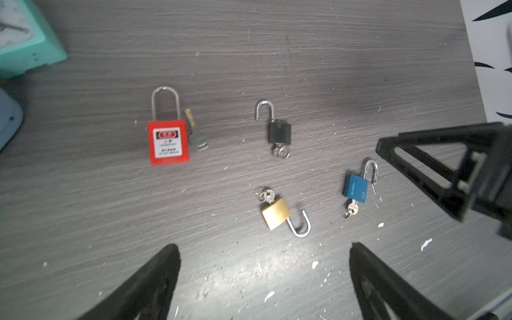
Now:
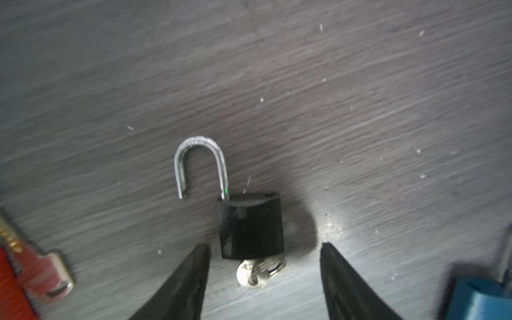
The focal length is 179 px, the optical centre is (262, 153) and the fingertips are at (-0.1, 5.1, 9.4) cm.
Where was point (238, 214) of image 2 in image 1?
[278, 126]
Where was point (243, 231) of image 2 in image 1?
[279, 132]
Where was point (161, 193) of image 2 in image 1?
[248, 118]
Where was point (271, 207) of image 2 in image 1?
[288, 126]
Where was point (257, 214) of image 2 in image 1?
[284, 127]
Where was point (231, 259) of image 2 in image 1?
[273, 143]
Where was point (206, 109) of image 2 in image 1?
[268, 94]
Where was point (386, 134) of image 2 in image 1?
[323, 116]
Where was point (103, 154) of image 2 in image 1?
[231, 99]
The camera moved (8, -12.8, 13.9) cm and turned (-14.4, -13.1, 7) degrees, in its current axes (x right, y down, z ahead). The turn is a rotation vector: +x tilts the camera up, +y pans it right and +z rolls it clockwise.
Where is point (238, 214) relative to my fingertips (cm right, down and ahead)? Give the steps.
Match in image 1: (278, 126)
Lens distortion: small
Without the rotation = (278, 126) rotated by (14.4, 13.1, -7) degrees = (317, 70)
Shift in y = 70 - 214 = -144 px
Pixels from centre = 70 - 153 = -83 px
Depth = (focal length * move down - pixels from centre * move ahead) / shift = (179 * (-12.8) - (-83) * 13.9) / (-144) = (-2291.2 - (-1153.7)) / (-144) = -1137.5 / (-144) = 7.9 cm
Right of the camera ~ -1.1 cm
Down from the camera ~ 2.5 cm
From the fingertips = (right, down, depth) - fingertips = (-1.1, 2.5, 7.9) - (-0.1, 5.1, 9.4) = (-1.0, -2.6, -1.5) cm
If I closed now, would that point be between the fingertips? no
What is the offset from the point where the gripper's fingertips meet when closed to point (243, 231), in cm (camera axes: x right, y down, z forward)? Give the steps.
Match in image 1: (279, 132)
Lens distortion: small
Without the rotation = (279, 132) rotated by (14.4, 13.1, -7) degrees = (319, 77)
Shift in y = 77 - 231 = -154 px
Pixels from centre = 77 - 153 = -76 px
Depth = (focal length * move down - pixels from centre * move ahead) / shift = (179 * (-12.8) - (-76) * 13.9) / (-154) = (-2291.2 - (-1056.4)) / (-154) = -1234.8 / (-154) = 8.0 cm
Right of the camera ~ -0.9 cm
Down from the camera ~ 3.3 cm
From the fingertips = (right, down, depth) - fingertips = (-0.9, 3.3, 8.0) - (-0.1, 5.1, 9.4) = (-0.8, -1.8, -1.4) cm
If I closed now, would that point be between the fingertips? no
